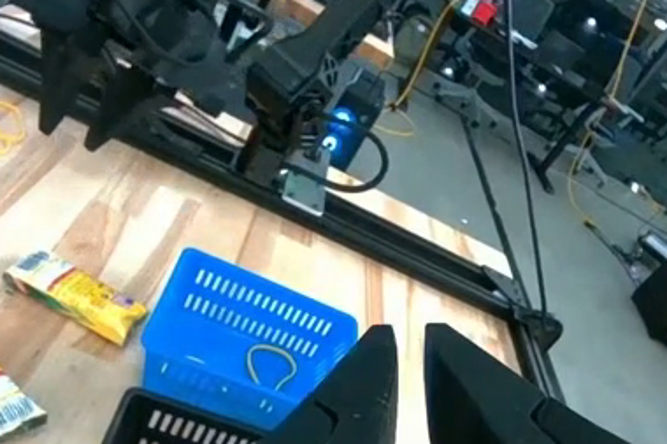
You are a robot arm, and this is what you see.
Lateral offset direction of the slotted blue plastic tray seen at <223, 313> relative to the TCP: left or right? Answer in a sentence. In this image, the slotted blue plastic tray seen at <223, 313> sits on the gripper's left.
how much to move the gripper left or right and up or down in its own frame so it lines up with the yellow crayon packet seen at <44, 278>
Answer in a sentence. In the tool frame, pointing the fingers straight at the yellow crayon packet seen at <44, 278> calls for a shift of 0.239 m left and 0.098 m down.
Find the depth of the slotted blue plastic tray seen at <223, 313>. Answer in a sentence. The slotted blue plastic tray seen at <223, 313> appears at a camera distance of 0.468 m.
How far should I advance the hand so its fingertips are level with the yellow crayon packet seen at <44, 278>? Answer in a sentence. Along where the gripper points, the separation between its tips and the yellow crayon packet seen at <44, 278> is 0.274 m.
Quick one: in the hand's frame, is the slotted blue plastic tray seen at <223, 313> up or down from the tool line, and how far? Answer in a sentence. The TCP, moving up or down in the tool frame to center on the slotted blue plastic tray seen at <223, 313>, needs to go 0.151 m down.
